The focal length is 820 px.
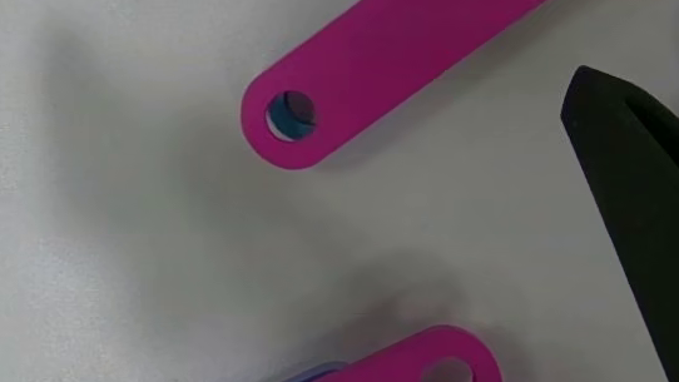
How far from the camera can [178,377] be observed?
0.165 metres

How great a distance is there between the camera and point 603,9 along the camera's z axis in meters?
0.166

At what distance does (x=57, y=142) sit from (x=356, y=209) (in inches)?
2.42

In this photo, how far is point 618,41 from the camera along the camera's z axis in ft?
0.547

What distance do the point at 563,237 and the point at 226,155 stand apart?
67 mm

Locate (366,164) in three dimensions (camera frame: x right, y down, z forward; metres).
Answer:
(0.005, -0.005, 0.165)

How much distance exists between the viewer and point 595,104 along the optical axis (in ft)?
0.397

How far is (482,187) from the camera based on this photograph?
16.7 cm

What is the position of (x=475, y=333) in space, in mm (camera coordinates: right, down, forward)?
(26, 28, 170)

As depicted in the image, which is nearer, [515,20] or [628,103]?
[628,103]

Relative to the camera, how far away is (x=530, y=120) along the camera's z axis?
0.167 m

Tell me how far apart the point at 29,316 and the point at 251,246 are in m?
0.048

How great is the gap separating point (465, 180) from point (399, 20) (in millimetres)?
35

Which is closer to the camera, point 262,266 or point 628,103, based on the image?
point 628,103

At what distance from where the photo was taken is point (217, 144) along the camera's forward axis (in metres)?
0.162

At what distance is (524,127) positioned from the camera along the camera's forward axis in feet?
0.547

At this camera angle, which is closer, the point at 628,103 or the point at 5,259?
the point at 628,103

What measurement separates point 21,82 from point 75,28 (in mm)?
16

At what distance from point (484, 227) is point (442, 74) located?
0.102 ft

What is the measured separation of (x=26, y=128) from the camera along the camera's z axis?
158 mm

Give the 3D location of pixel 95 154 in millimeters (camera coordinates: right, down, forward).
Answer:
(-49, -7, 159)
